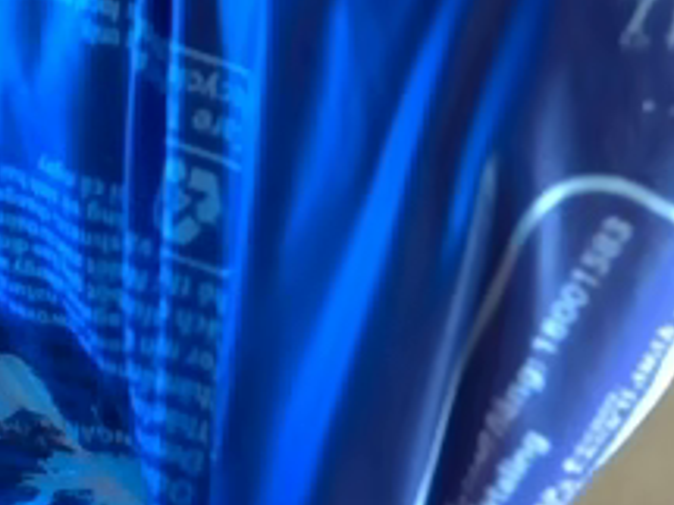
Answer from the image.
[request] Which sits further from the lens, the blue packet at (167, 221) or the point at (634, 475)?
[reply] The point at (634, 475).
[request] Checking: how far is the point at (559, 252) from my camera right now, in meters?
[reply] 0.066 meters.
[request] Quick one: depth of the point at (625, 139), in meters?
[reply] 0.064 meters.
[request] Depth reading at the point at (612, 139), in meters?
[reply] 0.064 meters.
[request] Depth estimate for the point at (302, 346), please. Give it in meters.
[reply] 0.071 meters.
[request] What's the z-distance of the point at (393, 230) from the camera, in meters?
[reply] 0.067 meters.
